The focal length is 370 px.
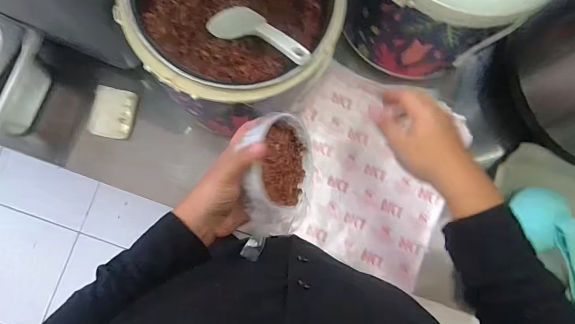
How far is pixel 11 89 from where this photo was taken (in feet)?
1.593

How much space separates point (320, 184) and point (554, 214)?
33.2 cm

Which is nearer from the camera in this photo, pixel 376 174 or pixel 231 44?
pixel 231 44

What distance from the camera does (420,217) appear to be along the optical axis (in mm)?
582

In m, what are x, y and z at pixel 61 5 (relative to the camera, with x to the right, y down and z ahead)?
(-0.322, -0.222, 0.517)

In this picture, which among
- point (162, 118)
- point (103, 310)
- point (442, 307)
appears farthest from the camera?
point (162, 118)

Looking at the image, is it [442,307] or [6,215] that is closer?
[442,307]

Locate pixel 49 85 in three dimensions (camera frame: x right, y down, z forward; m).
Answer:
(-0.380, -0.122, 0.574)

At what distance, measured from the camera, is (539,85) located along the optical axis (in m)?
0.669

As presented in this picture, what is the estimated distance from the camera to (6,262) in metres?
1.438

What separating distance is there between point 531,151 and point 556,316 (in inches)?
13.71

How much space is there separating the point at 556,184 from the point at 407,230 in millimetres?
253

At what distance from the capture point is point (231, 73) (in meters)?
0.423

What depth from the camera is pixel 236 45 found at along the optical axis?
465mm

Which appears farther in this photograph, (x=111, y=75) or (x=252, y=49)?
(x=111, y=75)

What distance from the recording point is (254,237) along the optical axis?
391mm

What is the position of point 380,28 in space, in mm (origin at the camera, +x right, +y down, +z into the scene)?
(125, -179, 507)

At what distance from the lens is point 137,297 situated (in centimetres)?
33.5

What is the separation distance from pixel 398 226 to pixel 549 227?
8.00 inches

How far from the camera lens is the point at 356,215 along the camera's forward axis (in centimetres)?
58.2

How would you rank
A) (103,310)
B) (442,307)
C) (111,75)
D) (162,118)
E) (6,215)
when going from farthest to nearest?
(6,215)
(162,118)
(111,75)
(442,307)
(103,310)

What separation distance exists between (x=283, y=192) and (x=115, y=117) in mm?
338

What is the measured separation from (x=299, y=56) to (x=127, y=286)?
292 mm
